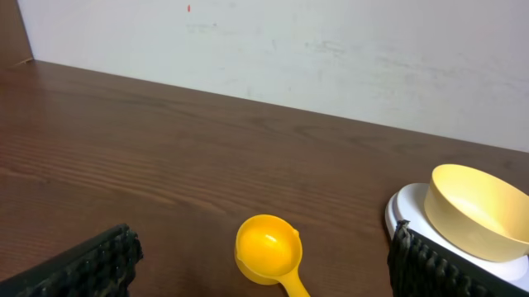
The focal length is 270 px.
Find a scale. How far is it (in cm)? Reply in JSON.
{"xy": [405, 209], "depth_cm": 32.5}
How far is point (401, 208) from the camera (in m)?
0.33
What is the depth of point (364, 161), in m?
0.47
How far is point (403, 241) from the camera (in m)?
0.09
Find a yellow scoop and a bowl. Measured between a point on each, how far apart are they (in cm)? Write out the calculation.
Yellow scoop: at (269, 251), depth ≈ 27.9 cm
Bowl: at (476, 207), depth ≈ 32.8 cm
Gap in the image plane ≈ 25.9 cm
Depth gap = 32.8 - 27.9 = 4.9 cm
Straight-line distance = √(gap in the image plane² + depth gap²) = √(25.9² + 4.9²) = 26.4 cm
